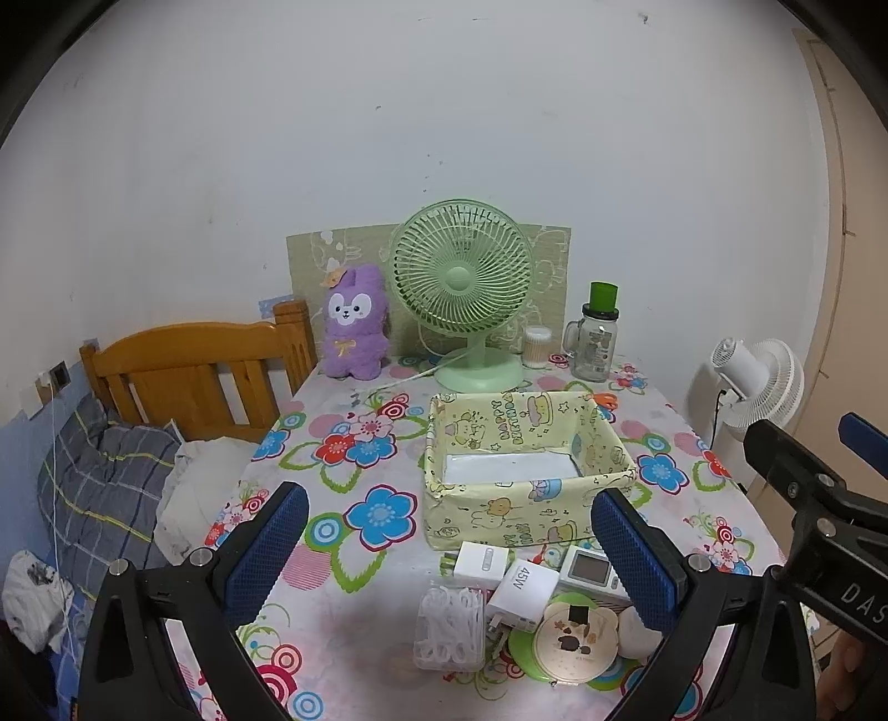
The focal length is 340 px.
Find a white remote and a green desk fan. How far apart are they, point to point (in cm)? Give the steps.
White remote: pixel (588, 574), depth ≈ 26.5 cm
Green desk fan: pixel (463, 299), depth ≈ 47.7 cm
Difference across the image ≈ 31.8 cm
Depth difference = 47.7 − 26.5 = 21.2 cm
Total distance = √(difference across the image² + depth difference²) = √(31.8² + 21.2²) = 38.2 cm
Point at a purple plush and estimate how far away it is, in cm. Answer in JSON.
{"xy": [355, 328], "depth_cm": 61.7}
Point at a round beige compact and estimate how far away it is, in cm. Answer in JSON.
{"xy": [577, 637], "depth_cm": 21.0}
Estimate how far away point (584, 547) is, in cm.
31.3
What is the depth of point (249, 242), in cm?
61.1
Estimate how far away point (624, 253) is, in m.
0.642
